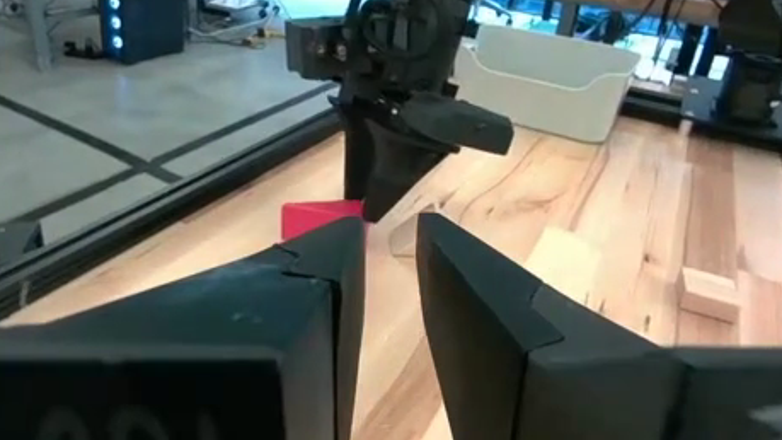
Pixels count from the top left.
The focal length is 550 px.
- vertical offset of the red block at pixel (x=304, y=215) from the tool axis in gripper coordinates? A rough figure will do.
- 12 cm down.
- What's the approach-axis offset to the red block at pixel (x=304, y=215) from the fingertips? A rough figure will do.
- 24 cm.
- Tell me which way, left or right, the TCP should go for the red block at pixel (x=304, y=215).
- Left.
